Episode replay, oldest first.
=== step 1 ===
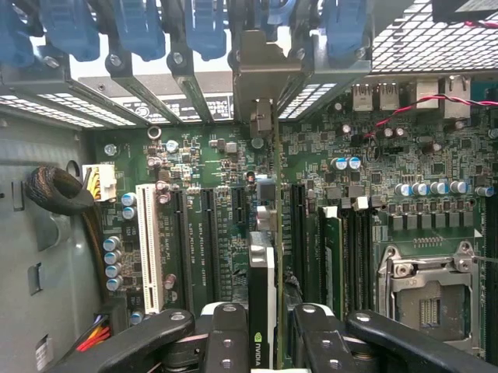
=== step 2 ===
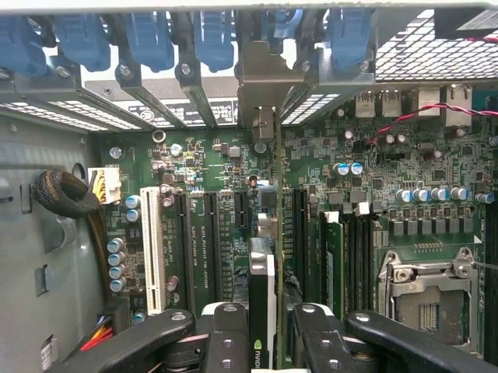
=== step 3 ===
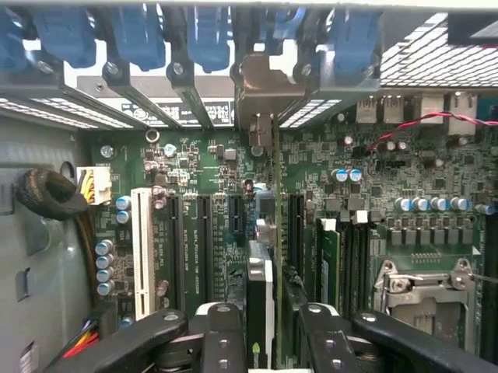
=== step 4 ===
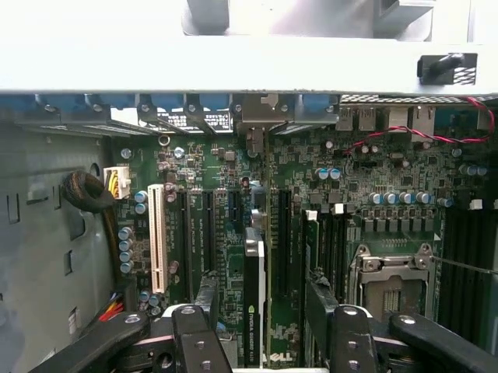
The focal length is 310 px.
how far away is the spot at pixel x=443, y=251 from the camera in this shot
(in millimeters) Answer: 263
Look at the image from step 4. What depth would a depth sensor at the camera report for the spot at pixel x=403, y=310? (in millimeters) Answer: 267
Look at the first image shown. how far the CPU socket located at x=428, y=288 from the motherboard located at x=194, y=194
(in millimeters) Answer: 181
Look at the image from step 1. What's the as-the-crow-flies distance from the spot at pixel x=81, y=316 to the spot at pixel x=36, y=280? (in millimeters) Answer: 50
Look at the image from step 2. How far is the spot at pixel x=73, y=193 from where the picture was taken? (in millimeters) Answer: 167
